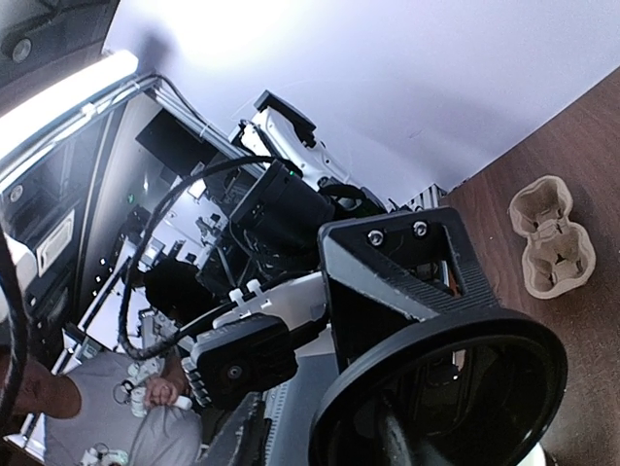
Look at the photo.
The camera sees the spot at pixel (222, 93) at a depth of 72.8 cm.
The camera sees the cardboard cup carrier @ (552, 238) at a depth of 37.4 cm.
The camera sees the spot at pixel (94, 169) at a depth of 355.3 cm.
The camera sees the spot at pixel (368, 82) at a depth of 64.3 cm.
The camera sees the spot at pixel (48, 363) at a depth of 359.9 cm.
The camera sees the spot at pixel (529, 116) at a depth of 58.7 cm.
